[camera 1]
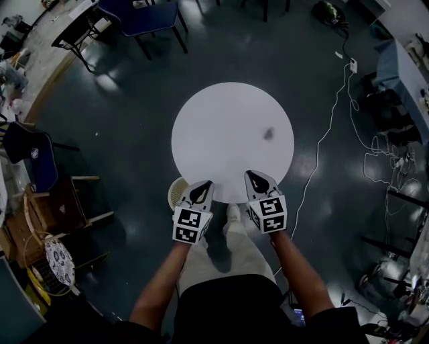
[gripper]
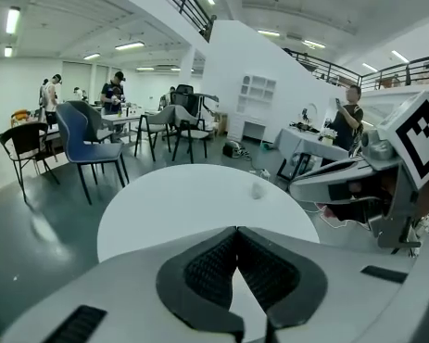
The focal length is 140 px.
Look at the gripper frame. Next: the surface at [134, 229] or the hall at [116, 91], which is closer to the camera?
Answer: the surface at [134, 229]
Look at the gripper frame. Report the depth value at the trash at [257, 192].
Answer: ~0.41 m
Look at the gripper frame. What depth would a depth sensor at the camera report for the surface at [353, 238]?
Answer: ~1.05 m
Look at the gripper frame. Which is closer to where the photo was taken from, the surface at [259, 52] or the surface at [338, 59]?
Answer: the surface at [259, 52]
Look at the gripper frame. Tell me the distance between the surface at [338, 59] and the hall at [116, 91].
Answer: ~9.63 m
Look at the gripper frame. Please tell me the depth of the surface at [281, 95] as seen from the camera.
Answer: ~3.38 m
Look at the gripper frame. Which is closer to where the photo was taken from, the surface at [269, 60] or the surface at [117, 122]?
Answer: the surface at [117, 122]
